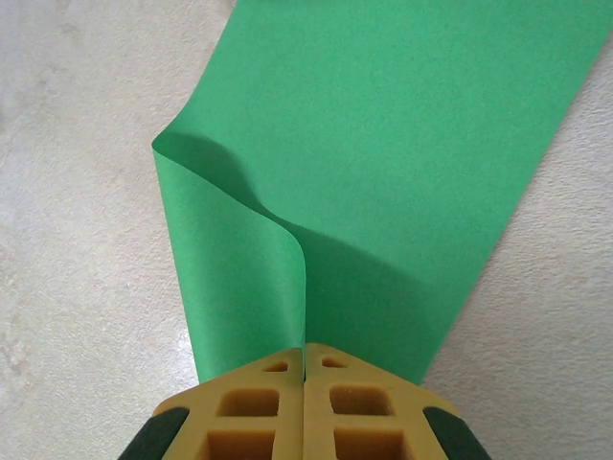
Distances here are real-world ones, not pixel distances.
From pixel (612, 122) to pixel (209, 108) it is 4.0 inches.
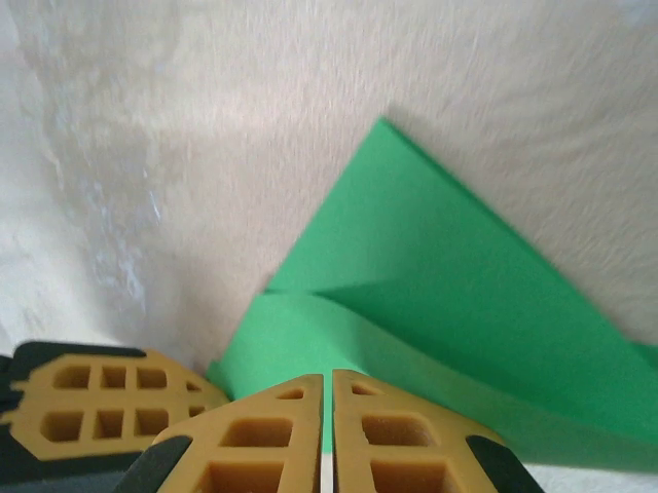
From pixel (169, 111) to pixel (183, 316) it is 2.9 inches.
